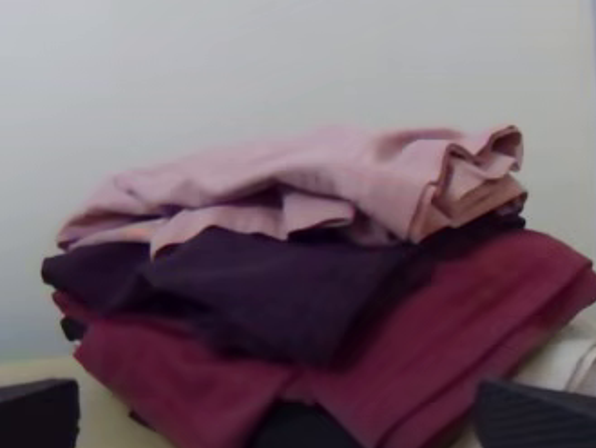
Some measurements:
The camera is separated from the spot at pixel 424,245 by 28 cm.
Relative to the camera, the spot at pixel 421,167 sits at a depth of 28 cm.
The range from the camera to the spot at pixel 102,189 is 43 cm.
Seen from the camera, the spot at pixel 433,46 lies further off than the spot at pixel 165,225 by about 27 cm.
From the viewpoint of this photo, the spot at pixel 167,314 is 35 cm away.
